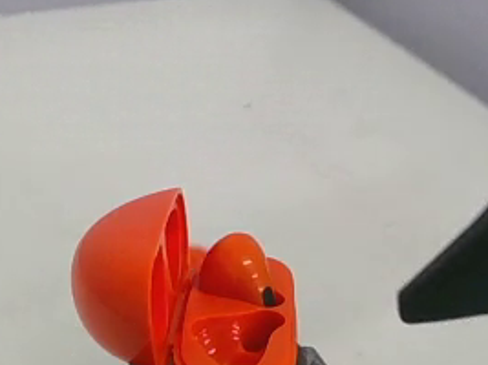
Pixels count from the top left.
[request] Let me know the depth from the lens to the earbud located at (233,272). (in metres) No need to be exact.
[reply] 0.13 m.
